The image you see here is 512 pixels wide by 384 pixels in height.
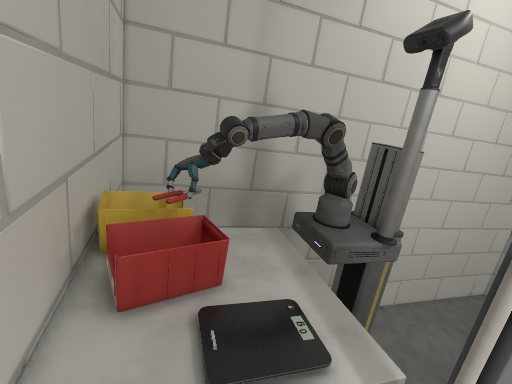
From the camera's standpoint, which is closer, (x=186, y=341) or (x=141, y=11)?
(x=186, y=341)

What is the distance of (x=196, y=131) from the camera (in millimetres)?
1289

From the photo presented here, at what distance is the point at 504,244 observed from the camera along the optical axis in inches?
93.43

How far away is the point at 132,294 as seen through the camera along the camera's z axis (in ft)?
1.707

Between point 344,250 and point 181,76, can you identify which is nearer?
point 344,250

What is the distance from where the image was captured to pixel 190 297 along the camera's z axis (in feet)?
1.938

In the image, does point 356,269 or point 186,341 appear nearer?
point 186,341

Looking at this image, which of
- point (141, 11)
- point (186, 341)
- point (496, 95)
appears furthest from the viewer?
point (496, 95)

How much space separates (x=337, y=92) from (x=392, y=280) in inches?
59.02

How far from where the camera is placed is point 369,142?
1.607 metres

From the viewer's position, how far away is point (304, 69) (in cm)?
135.4

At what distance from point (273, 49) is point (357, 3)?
0.495 metres

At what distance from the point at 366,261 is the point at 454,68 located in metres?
1.464

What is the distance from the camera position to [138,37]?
3.625 ft

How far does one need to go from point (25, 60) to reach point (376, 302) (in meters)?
1.287

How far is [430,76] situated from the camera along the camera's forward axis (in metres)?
0.799

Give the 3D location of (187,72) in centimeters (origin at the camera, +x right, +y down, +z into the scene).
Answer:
(-30.7, -53.5, 119.8)

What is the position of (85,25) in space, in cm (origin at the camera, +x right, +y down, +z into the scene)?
(-38.7, -37.8, 60.7)

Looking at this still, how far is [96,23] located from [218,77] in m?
0.606

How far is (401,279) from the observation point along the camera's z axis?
209.4cm

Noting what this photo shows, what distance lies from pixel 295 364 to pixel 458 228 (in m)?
2.264

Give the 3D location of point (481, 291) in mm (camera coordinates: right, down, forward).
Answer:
(2103, 928, 2496)

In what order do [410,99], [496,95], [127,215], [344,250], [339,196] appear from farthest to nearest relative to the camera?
[496,95], [410,99], [339,196], [344,250], [127,215]
